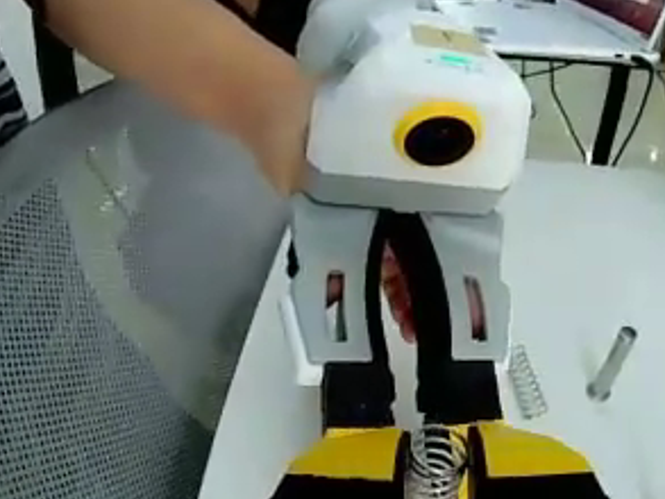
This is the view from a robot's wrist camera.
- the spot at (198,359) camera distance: 314 millimetres
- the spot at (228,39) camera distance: 222 millimetres
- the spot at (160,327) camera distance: 294 millimetres
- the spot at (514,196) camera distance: 480 millimetres
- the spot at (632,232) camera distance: 419 millimetres
